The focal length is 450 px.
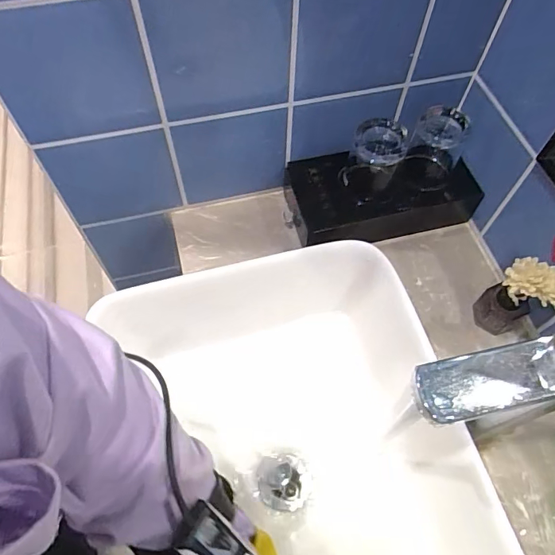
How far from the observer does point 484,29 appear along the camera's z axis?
1.744 feet

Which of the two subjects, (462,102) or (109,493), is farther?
(462,102)

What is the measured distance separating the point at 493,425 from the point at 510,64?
432 millimetres

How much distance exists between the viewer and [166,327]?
0.557 m

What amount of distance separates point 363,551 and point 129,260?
0.479 meters

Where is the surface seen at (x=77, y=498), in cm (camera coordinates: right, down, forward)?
(-13.0, 14.4, 29.6)

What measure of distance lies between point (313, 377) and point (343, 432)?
2.96 inches

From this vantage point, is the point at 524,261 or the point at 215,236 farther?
the point at 215,236

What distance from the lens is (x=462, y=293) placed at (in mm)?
598

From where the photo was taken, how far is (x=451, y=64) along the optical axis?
56.2 centimetres

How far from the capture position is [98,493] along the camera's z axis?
11.66 inches

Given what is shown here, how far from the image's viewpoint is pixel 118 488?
0.297 meters

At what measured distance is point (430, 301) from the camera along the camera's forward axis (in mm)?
595

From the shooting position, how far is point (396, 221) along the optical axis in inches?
23.66

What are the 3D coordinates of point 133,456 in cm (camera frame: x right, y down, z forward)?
(-9.4, 11.7, 29.7)

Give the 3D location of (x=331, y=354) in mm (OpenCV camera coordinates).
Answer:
(70, 100, 590)

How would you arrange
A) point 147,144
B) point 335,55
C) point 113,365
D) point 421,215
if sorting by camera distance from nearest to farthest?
point 113,365 → point 147,144 → point 421,215 → point 335,55

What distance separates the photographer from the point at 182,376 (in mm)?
566

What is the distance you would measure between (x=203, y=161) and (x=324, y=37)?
280 mm

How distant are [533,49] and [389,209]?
25.0 centimetres

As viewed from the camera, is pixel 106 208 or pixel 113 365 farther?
pixel 106 208

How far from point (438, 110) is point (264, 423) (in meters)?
0.446

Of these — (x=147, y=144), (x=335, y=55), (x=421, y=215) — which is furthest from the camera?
(x=335, y=55)
